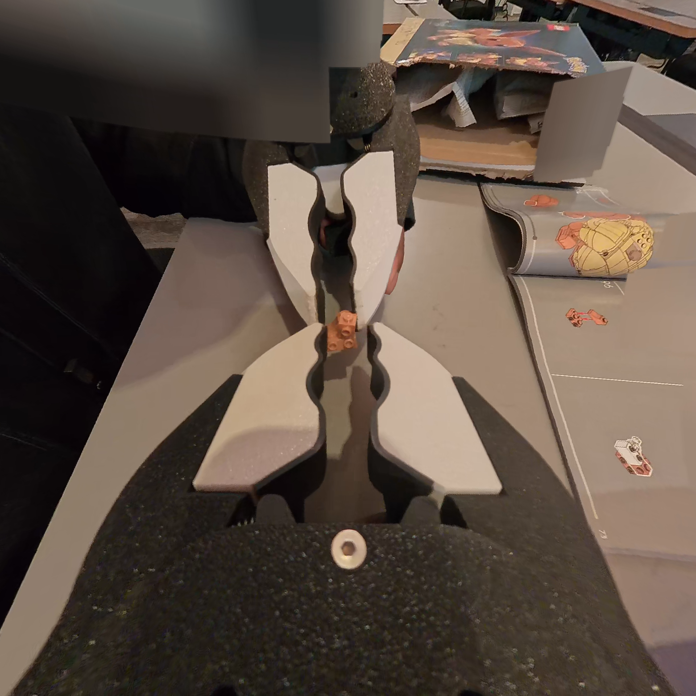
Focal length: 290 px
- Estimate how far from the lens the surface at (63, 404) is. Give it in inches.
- 6.7 in from the camera.
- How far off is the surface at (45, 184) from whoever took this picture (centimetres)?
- It's about 18.4 cm away.
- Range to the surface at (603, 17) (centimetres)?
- I'd estimate 183.2 cm.
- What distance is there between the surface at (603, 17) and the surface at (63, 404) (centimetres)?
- They're about 321.6 cm apart.
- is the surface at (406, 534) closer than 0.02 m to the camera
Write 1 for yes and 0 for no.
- 0
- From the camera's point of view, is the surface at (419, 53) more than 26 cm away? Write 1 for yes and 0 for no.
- 1
